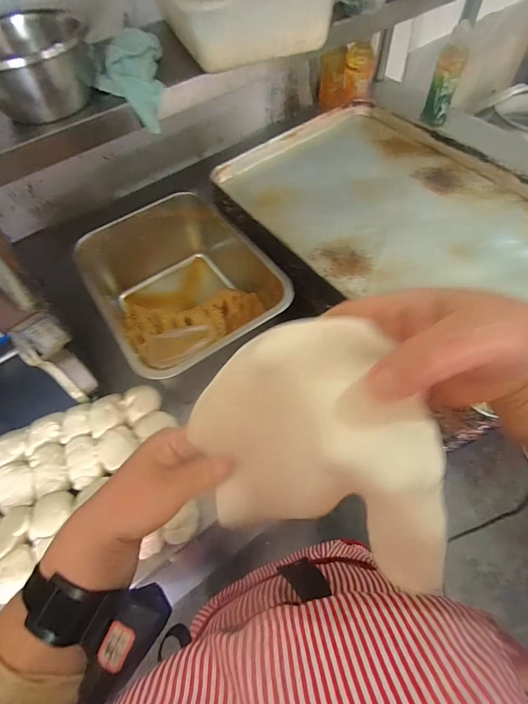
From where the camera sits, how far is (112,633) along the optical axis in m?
0.250

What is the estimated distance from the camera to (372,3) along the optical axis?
665 mm

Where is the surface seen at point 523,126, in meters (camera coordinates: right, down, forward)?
(1.022, -0.891, 1.403)

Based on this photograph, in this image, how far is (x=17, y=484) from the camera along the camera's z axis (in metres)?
0.514

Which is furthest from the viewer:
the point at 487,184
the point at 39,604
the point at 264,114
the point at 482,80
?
the point at 482,80

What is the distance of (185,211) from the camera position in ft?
2.254

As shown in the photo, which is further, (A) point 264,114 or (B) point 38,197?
(A) point 264,114

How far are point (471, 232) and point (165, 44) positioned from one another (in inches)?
25.14

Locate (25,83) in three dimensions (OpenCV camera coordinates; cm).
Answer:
(-34.4, -38.7, 51.4)

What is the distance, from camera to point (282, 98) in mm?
1037

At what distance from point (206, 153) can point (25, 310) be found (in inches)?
31.45

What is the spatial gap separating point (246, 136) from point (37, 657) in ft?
3.827

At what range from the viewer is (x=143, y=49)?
0.583m

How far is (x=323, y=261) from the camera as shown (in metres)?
0.543

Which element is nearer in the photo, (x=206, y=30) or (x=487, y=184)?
(x=206, y=30)

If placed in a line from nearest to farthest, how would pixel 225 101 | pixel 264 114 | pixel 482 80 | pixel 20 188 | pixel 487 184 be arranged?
pixel 487 184, pixel 20 188, pixel 225 101, pixel 264 114, pixel 482 80

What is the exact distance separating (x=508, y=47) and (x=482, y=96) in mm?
177

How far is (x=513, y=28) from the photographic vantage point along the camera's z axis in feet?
4.657

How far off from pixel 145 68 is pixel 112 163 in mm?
329

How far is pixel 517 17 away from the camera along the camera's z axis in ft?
4.581

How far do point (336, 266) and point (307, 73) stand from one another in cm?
82.8

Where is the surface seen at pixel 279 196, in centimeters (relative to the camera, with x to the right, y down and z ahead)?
(2.9, -28.5, 65.1)

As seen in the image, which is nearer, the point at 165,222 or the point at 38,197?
the point at 165,222
